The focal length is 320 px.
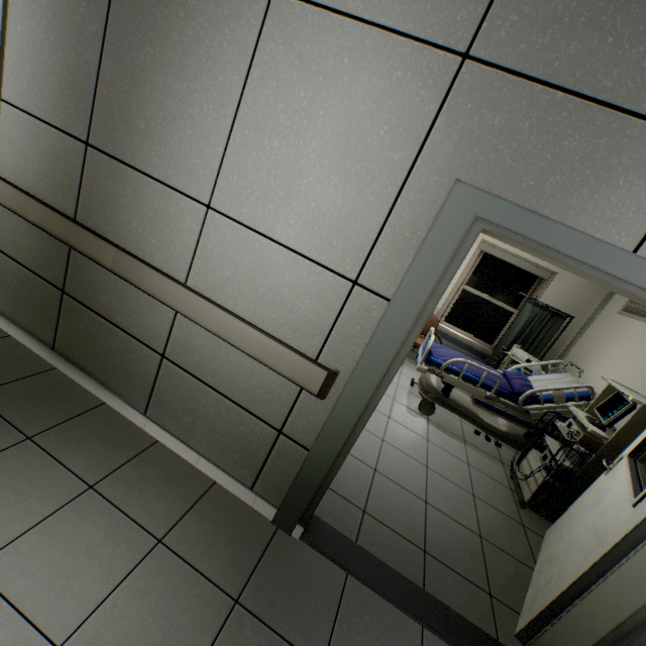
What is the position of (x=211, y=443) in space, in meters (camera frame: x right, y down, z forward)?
(-0.73, 0.79, 2.13)

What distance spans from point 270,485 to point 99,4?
2.88 metres

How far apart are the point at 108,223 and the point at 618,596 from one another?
11.3ft

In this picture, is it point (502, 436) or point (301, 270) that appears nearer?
point (301, 270)

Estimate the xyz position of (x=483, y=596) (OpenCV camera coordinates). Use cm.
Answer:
(111, 189, 223)

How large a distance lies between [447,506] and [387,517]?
75 centimetres

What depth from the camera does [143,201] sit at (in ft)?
6.24

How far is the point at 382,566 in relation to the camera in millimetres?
2078

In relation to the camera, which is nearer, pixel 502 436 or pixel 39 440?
pixel 39 440

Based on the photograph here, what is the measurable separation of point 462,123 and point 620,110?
53 centimetres

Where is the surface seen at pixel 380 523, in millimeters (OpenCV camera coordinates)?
(426, 1496, 2412)

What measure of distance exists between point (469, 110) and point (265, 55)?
0.97 metres

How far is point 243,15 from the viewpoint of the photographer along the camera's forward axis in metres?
1.51

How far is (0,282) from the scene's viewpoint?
2.47 metres

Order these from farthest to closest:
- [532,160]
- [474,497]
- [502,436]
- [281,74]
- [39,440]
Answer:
1. [502,436]
2. [474,497]
3. [39,440]
4. [281,74]
5. [532,160]

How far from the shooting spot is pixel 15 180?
2.20 m

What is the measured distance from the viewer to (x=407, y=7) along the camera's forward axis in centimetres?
131

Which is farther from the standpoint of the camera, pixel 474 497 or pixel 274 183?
pixel 474 497

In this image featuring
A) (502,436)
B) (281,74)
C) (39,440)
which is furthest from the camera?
(502,436)

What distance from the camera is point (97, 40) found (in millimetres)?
1780

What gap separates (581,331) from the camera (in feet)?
17.6

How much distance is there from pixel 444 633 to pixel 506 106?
2.72 metres

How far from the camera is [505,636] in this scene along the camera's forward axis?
6.70 feet
